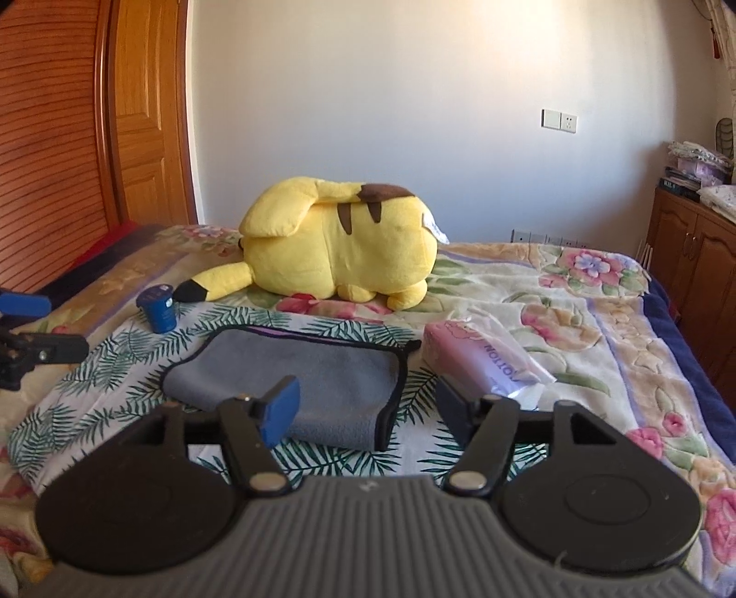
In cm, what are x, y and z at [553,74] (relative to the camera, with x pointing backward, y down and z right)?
(-108.4, -99.5, 80.3)

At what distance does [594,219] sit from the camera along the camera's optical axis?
133.7 cm

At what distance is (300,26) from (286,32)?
0.260ft

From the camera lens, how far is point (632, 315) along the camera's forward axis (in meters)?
0.574

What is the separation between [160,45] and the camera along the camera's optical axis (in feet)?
3.709

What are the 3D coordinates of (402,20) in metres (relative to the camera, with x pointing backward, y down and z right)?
(-1.124, -1.245, 0.141)

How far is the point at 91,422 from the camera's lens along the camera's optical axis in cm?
31.0

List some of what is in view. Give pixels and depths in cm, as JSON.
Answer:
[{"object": "wooden door", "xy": [143, 115], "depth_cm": 121.2}]

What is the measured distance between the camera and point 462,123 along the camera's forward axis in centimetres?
131.1

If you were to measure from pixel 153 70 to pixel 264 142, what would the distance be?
2.524 feet

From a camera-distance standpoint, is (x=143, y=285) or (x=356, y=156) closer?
(x=143, y=285)

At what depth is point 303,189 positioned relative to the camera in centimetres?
59.6

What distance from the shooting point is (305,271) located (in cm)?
60.8

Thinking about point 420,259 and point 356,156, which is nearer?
point 420,259

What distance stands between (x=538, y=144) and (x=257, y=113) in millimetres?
1362

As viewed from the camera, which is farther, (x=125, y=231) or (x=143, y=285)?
(x=125, y=231)

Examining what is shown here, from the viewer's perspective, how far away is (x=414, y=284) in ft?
2.023

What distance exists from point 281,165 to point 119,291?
3.964ft
